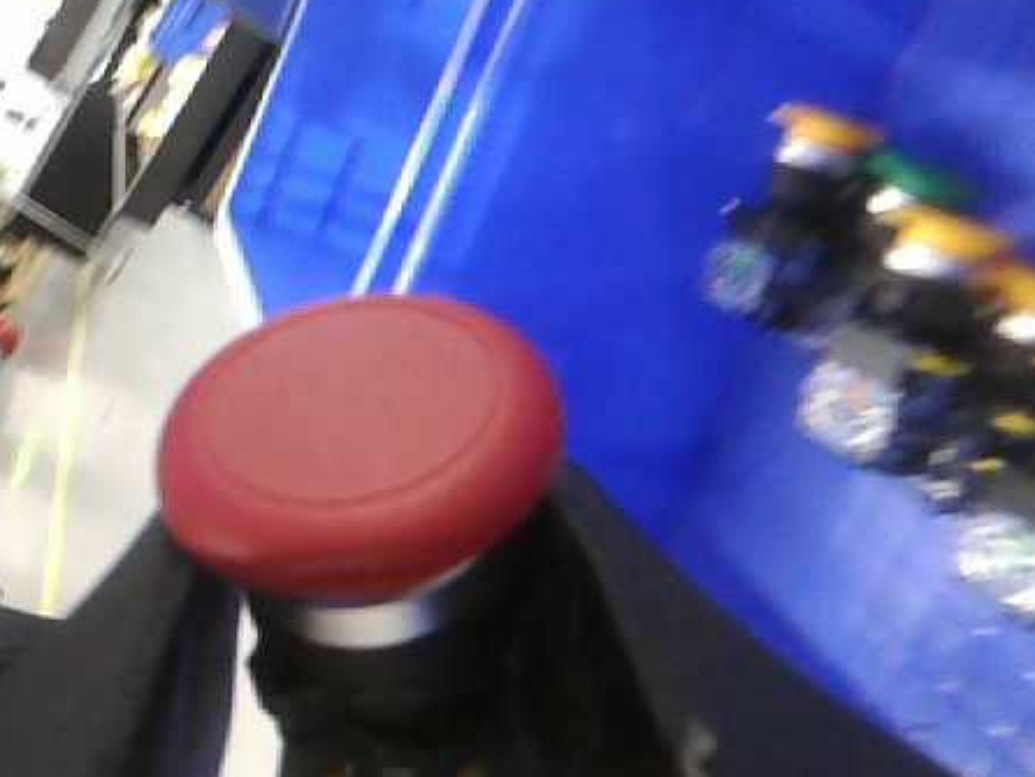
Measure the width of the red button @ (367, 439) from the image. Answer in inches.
I'd estimate 1.3 in.
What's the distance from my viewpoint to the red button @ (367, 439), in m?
About 0.092 m.
